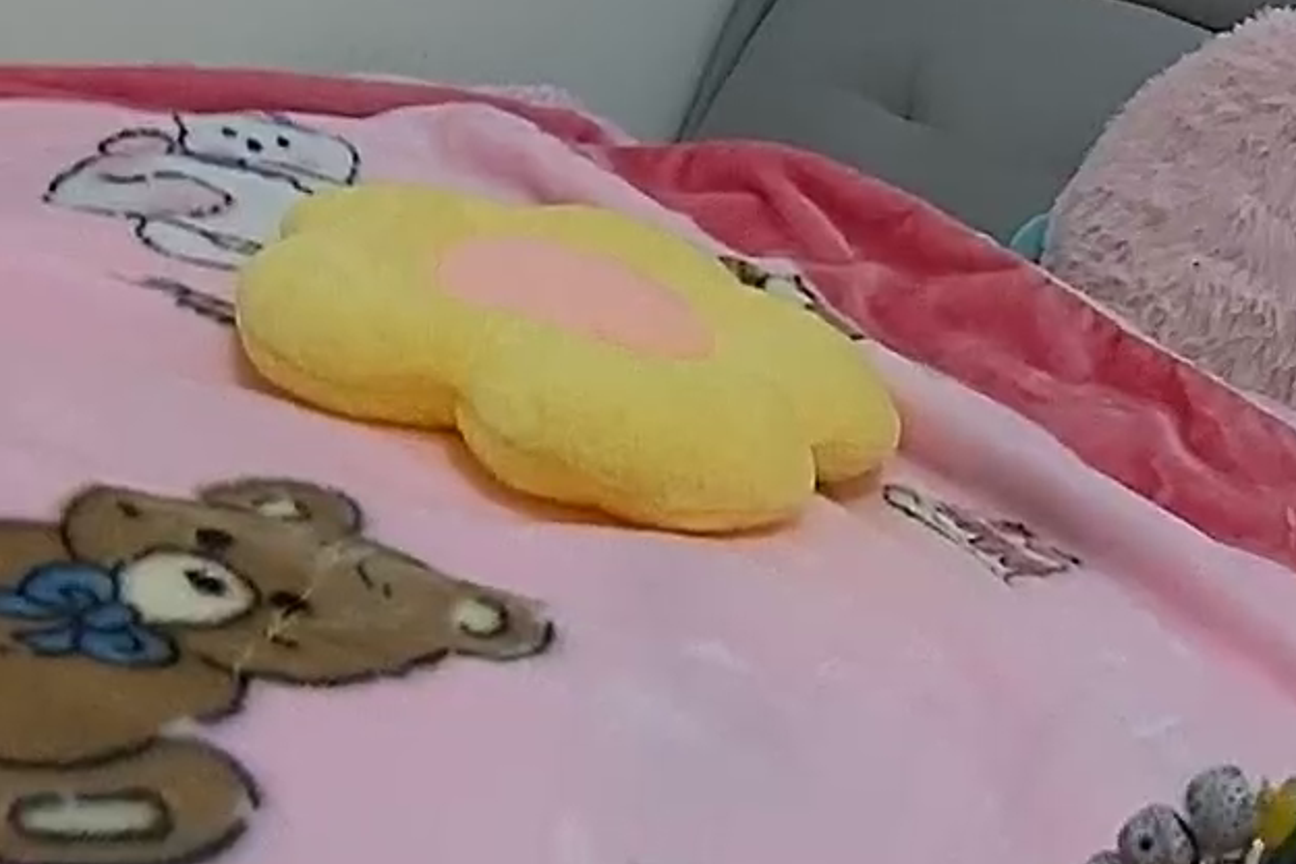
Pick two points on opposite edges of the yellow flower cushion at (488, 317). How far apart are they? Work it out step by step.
Physical span ≈ 29.0 cm
Endpoints: (281, 232), (863, 473)
Apparent span = √((863 - 281)² + (473 - 232)²) = 630 px
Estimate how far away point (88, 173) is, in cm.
69.4
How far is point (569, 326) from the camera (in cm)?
52.8
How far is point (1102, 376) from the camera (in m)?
0.77
